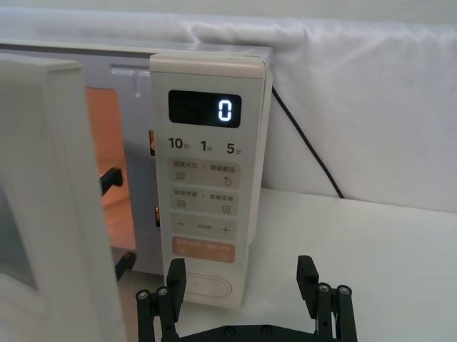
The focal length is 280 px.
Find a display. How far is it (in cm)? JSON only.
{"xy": [205, 110], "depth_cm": 20.6}
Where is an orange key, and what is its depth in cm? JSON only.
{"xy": [203, 250], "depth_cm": 26.7}
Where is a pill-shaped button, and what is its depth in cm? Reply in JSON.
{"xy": [203, 286], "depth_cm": 29.0}
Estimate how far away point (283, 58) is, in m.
0.44
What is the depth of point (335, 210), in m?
0.49
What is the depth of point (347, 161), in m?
0.50
